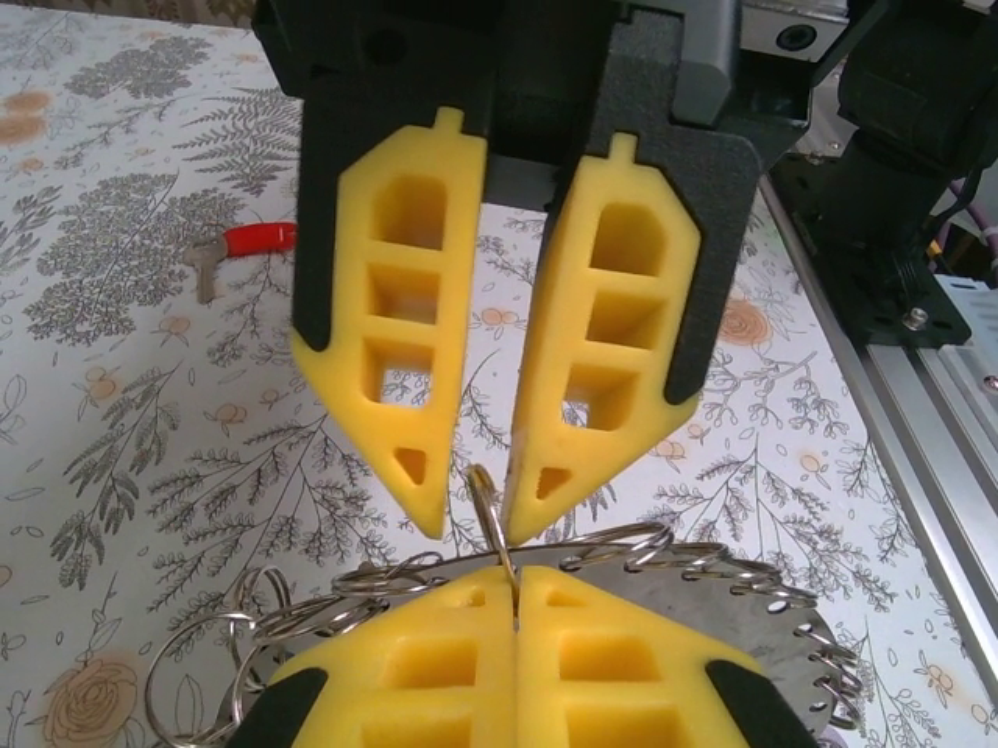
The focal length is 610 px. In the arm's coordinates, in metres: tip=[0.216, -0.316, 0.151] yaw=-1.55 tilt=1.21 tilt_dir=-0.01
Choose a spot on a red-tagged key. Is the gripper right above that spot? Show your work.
Red-tagged key: pixel (247, 240)
Where the gripper would land: below the image
Offset right in the image ≈ -0.144 m
Offset up in the image ≈ 0.256 m
Image right, in the arm's axes = (cos(yaw), sin(yaw)) = (cos(-1.55), sin(-1.55)) = (0.021, -1.000)
Image up, in the arm's axes = (-sin(yaw), cos(yaw)) = (1.000, 0.021)
Move = offset right · image right + offset up · image up = -0.144 · (0.021, -1.000) + 0.256 · (1.000, 0.021) = (0.253, 0.149) m
Target = tip + move = (0.216, -0.316) + (0.253, 0.149) = (0.469, -0.167) m
Distance to move = √(0.253² + 0.149²) = 0.294 m
Lined up (within 0.02 m)? 0.294 ≥ 0.02, so no
